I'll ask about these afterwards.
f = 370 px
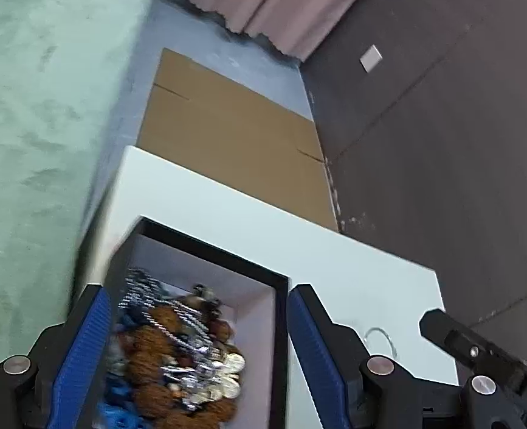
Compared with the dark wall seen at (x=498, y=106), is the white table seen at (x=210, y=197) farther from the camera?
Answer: No
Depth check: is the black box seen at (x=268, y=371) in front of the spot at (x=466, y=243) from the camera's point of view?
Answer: Yes
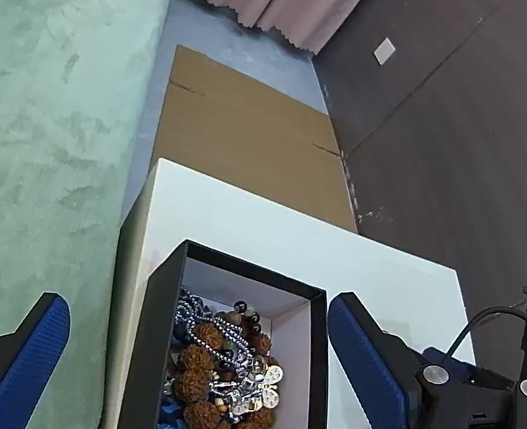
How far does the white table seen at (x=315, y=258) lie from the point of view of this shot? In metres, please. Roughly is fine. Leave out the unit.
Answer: 0.34
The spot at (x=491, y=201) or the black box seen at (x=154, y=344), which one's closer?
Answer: black box seen at (x=154, y=344)
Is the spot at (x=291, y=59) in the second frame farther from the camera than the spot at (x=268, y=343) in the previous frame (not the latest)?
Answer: Yes
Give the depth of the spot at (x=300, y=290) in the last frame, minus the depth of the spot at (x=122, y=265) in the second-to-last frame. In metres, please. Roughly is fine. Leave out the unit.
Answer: 0.06
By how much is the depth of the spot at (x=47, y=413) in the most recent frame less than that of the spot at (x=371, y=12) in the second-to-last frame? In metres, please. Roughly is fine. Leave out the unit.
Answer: 1.19
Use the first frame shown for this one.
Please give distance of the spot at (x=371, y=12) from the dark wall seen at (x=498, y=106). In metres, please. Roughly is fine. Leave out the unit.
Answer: 0.79
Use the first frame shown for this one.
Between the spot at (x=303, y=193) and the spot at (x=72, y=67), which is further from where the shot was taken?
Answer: spot at (x=303, y=193)
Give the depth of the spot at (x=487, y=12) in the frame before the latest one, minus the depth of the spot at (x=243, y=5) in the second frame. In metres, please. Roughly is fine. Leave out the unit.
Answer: -0.55
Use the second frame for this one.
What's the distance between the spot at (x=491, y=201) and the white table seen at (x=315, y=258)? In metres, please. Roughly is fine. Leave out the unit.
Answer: 0.69
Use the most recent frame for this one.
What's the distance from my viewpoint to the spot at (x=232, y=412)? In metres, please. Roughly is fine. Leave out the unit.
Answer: 0.20
